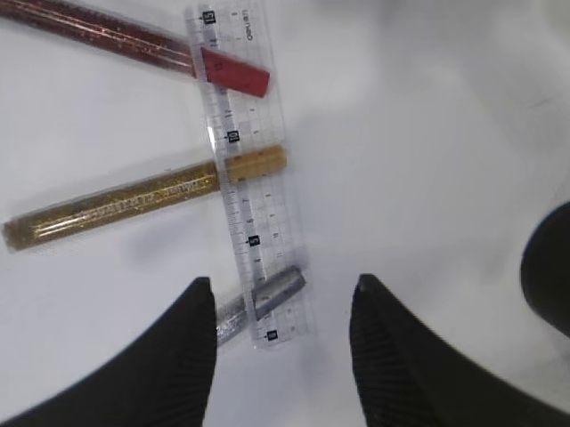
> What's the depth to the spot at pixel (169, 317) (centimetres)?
The spot at pixel (169, 317) sits about 9 cm away.
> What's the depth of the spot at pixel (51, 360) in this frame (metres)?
0.22 m from the camera.
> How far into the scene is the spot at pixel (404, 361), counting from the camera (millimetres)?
Depth: 79 mm.
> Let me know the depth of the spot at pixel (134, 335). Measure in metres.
Its depth is about 0.23 m.
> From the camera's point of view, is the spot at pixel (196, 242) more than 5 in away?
Yep.
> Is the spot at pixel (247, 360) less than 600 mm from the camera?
Yep.
